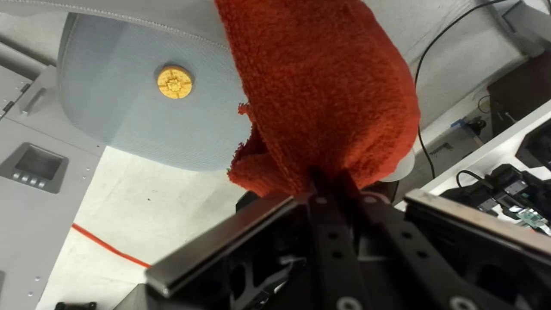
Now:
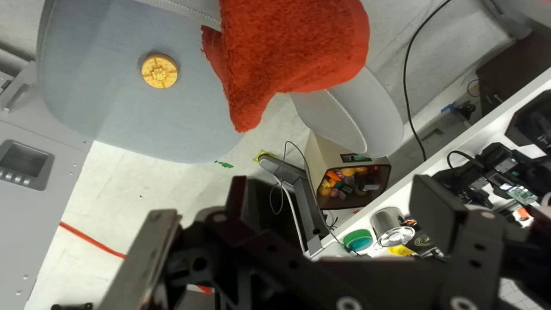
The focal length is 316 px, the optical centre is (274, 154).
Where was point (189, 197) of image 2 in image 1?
[196, 202]
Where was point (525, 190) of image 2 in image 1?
[535, 213]
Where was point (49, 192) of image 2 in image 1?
[62, 194]
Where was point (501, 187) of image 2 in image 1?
[510, 208]
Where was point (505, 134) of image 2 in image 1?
[516, 155]
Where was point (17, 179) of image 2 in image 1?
[33, 181]
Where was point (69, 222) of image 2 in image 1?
[77, 222]
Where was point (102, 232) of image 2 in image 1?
[109, 233]
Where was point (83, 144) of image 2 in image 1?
[97, 149]
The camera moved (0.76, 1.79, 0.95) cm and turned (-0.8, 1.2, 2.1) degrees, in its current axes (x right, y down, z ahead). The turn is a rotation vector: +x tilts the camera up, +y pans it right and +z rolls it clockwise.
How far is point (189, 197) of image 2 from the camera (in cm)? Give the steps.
Match in image 1: (196, 202)
Lens distortion: small
Corrected for the turn = (196, 202) rotated by (0.8, -1.2, -2.1) degrees = (191, 201)
Disparity in y = 201 − 197 = 4 px, too small to triangulate
Depth ≈ 163.9 cm
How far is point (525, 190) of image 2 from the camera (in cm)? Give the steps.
Match in image 1: (535, 213)
Lens distortion: small
Corrected for the turn = (535, 213) rotated by (0.8, -1.2, -2.1) degrees = (525, 198)
Disparity in y = 198 − 190 = 8 px, too small to triangulate
Depth ≈ 66.1 cm
